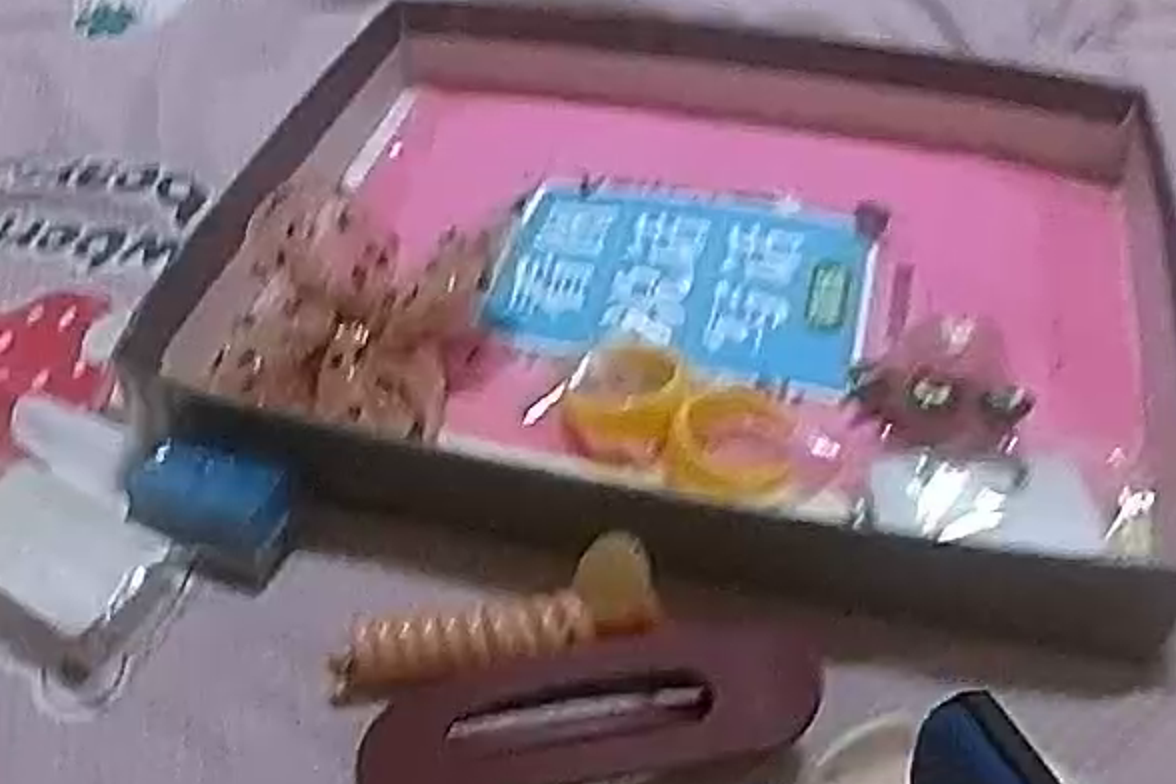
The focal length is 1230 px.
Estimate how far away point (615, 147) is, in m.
0.456
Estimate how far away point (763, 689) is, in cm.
26.3
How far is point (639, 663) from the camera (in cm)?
26.9
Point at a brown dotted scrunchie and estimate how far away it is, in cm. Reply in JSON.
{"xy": [349, 321], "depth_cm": 37.3}
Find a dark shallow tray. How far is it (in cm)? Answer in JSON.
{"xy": [755, 559], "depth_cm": 29.5}
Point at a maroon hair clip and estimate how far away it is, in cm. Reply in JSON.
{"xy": [587, 721], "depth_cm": 26.9}
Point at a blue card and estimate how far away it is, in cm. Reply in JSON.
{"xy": [685, 293], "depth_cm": 39.0}
